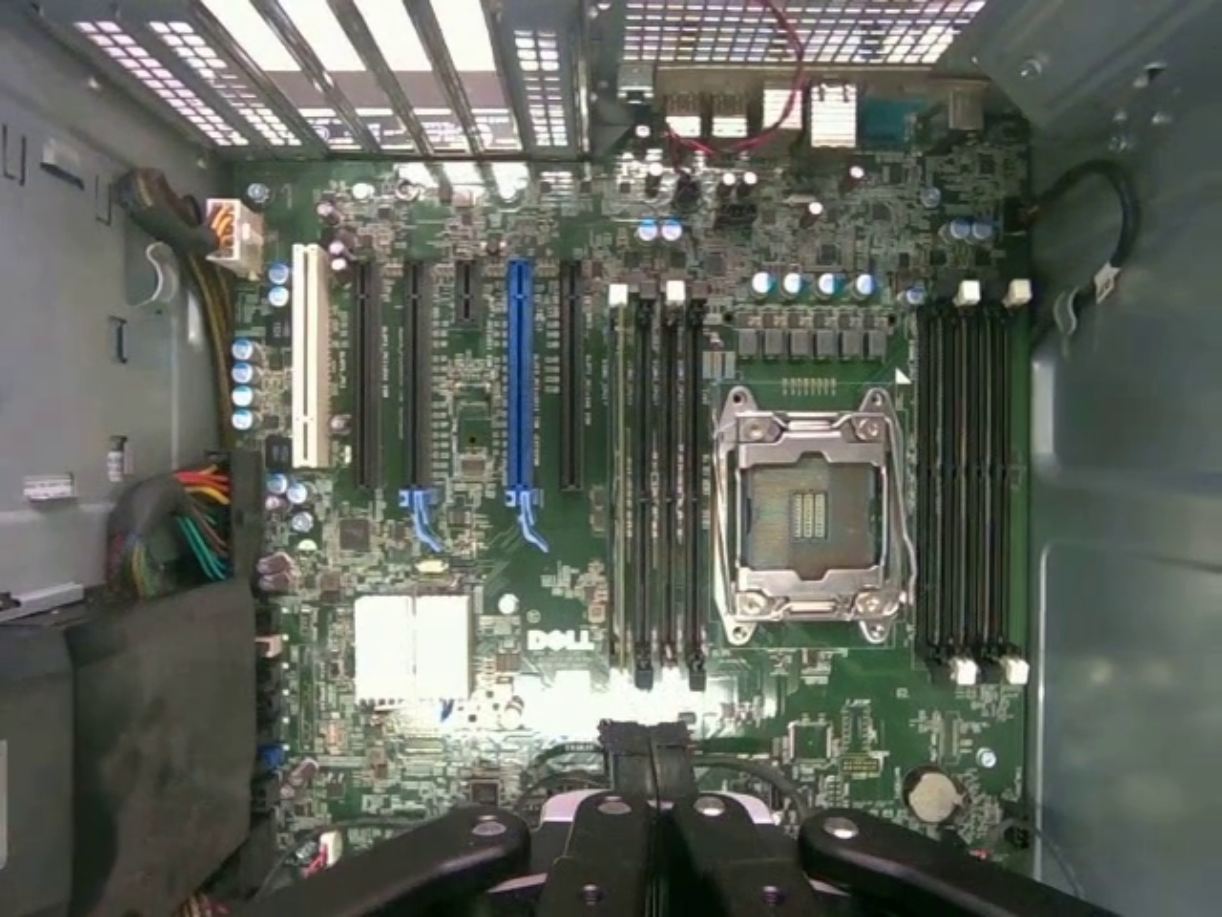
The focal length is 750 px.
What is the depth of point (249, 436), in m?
0.302
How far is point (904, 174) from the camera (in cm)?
30.6
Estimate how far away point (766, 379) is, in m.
0.305
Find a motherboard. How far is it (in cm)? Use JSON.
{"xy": [634, 438], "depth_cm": 30.3}
